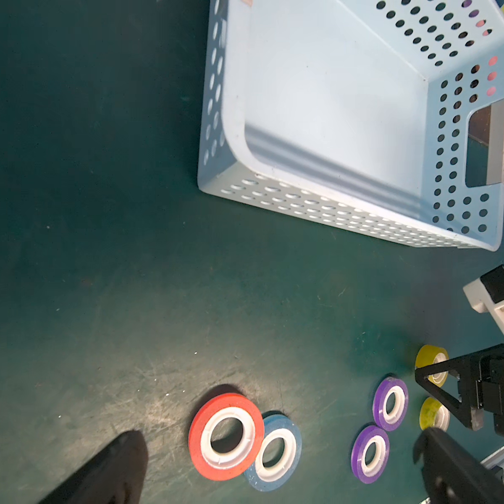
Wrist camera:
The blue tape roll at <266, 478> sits 171 millimeters from the gripper's fingertips.
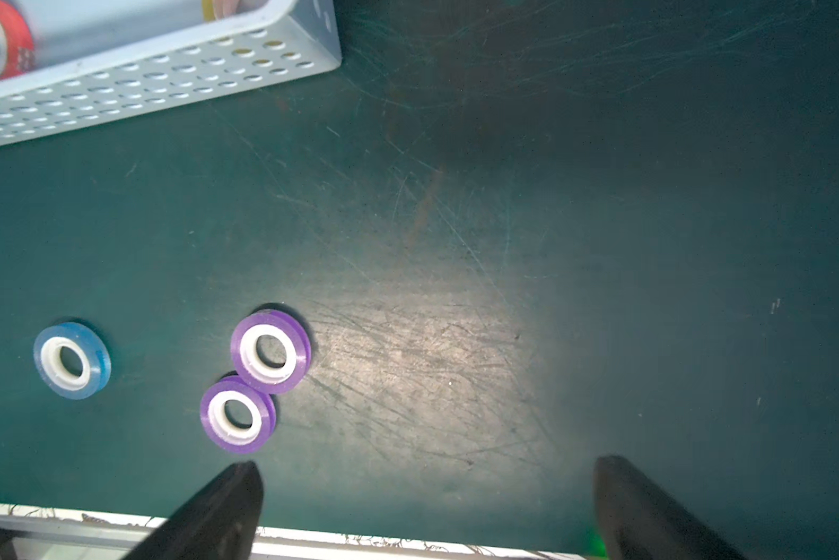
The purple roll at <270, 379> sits 182 millimeters from the gripper's fingertips.
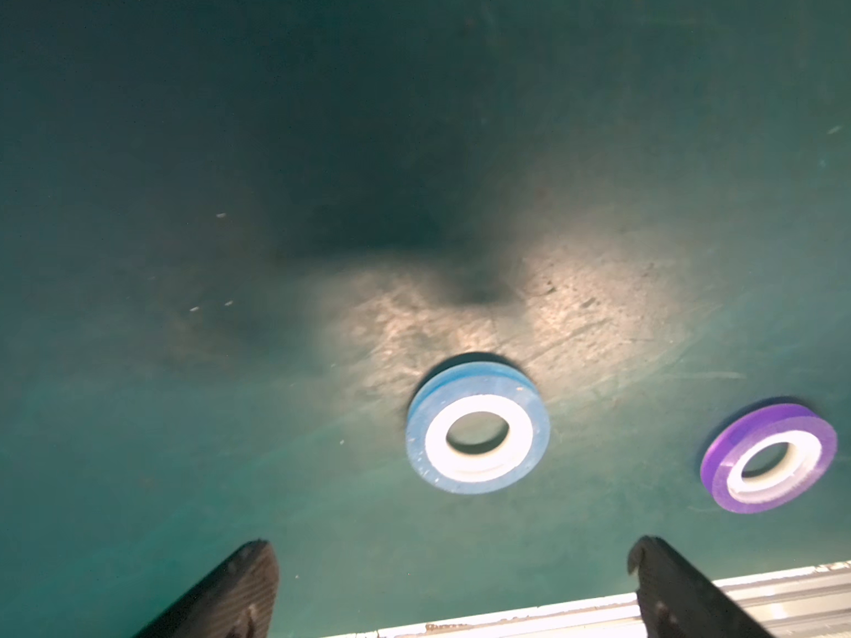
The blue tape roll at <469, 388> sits 47 millimeters from the gripper's fingertips.
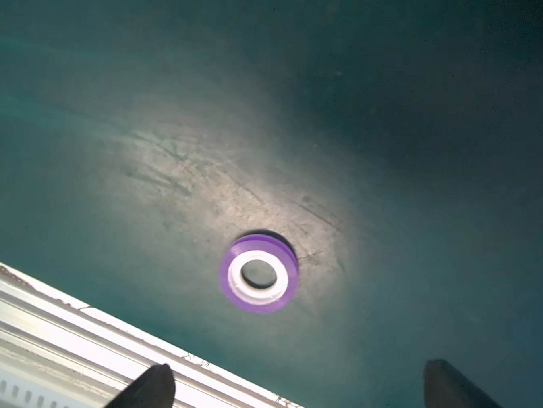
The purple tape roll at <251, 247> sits 93 millimeters from the gripper's fingertips.
